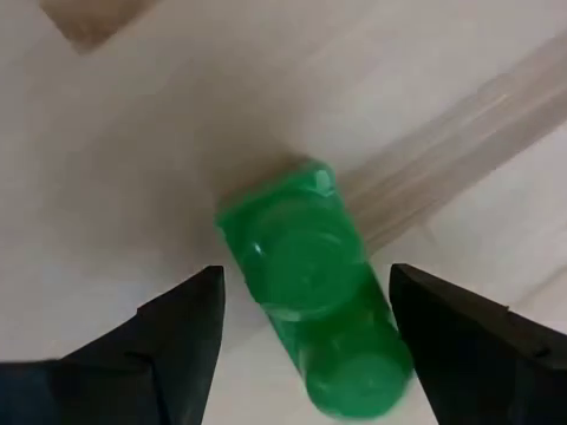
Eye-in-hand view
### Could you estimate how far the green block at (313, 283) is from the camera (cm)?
8.9 cm

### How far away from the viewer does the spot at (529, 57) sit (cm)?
11.6 cm

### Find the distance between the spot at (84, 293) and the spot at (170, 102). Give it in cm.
6.7 cm

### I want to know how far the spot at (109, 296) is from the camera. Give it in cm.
12.1 cm

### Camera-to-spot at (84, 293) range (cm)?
12.0 cm

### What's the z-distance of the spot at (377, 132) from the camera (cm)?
11.7 cm

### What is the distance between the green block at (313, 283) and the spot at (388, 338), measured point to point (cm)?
2.3 cm

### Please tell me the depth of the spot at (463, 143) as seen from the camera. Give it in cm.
12.1 cm

